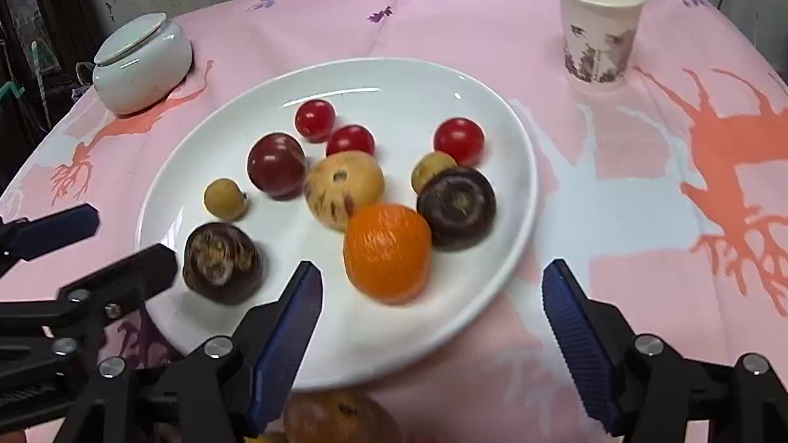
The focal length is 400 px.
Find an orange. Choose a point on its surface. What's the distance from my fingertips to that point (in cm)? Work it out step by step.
Where the fingertips would meet: pixel (437, 275), depth ~ 12.9 cm
Orange: pixel (387, 244), depth ~ 16.9 cm
Ahead = object depth - fingertip depth = 16.9 - 12.9 = 4.0 cm
Right of the fingertips ~ -2.1 cm
Down from the fingertips ~ -0.3 cm
Distance = sqrt(ahead**2 + right**2 + down**2) = sqrt(4.0**2 + (-2.1)**2 + (-0.3)**2) = 4.5 cm
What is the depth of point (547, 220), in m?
0.22
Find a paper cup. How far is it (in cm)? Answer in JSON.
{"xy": [602, 4], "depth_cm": 24.0}
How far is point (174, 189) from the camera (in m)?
0.24
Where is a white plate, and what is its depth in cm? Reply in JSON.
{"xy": [362, 340], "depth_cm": 17.6}
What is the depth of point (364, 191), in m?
0.21
